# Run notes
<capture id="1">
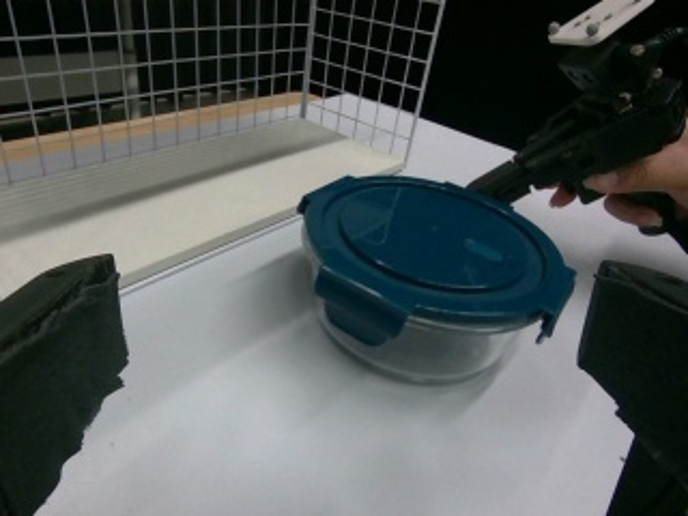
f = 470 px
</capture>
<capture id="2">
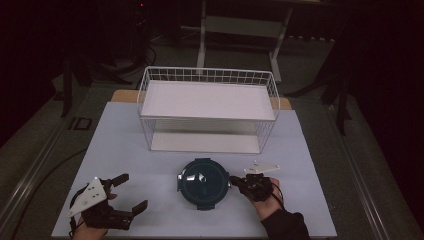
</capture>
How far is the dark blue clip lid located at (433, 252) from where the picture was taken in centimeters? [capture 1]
24.9 centimetres or so.
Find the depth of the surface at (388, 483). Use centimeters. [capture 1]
It's 21.3 centimetres away.
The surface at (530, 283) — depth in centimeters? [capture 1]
Close to 24.4 centimetres.
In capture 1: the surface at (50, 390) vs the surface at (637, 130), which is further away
It would be the surface at (637, 130).
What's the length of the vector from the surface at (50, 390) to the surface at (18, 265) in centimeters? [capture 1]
Around 26.1 centimetres, point to point.
